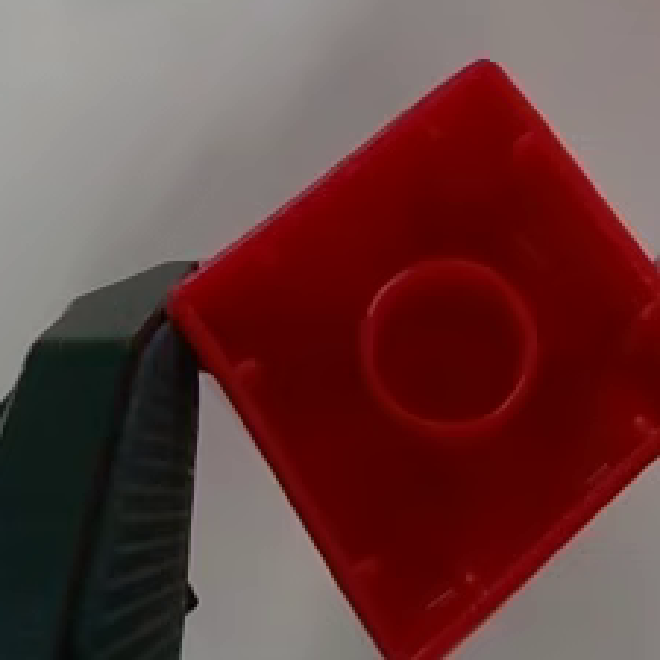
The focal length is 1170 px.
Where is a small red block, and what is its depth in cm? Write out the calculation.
Pixel: (450, 350)
Edges: (315, 189), (577, 532)
Size in the image = √((577 − 315)² + (532 − 189)²) = 432 px
Actual size ≈ 3.3 cm
Depth = focal length × actual size ÷ size in the image = 1170 × 3.3 ÷ 432 = 8.9 cm
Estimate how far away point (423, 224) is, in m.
0.091
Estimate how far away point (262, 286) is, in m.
0.090
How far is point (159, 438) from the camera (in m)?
0.082
